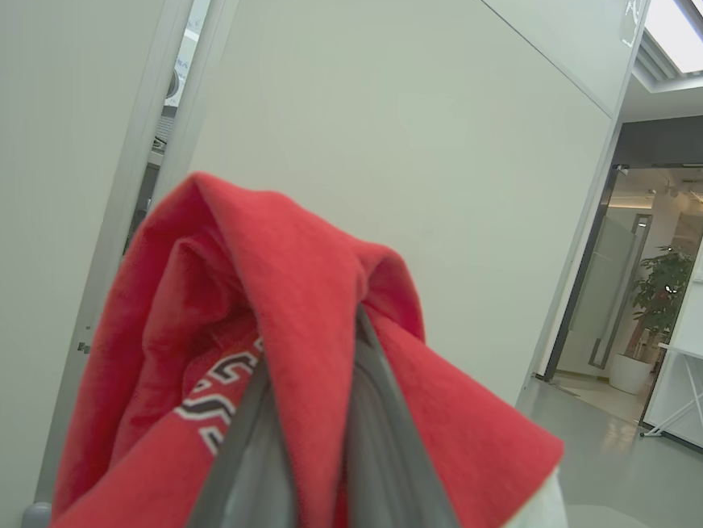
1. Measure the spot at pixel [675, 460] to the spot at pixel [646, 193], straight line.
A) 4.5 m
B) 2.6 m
B)
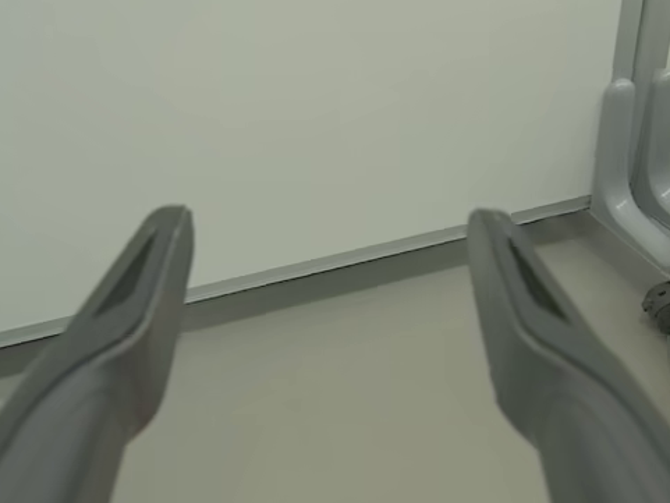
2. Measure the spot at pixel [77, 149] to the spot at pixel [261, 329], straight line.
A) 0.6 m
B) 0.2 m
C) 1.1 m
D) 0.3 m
D)
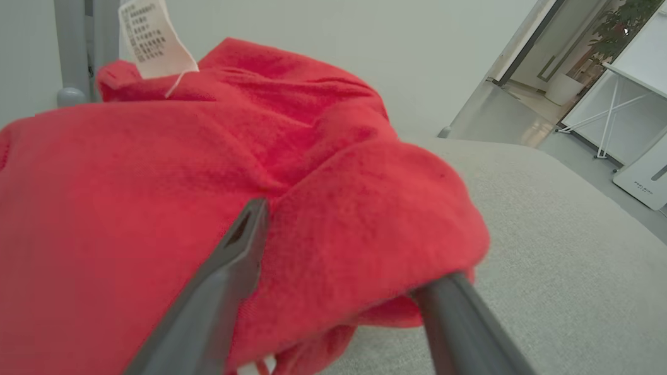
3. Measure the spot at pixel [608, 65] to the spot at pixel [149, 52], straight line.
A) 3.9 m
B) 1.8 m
A)
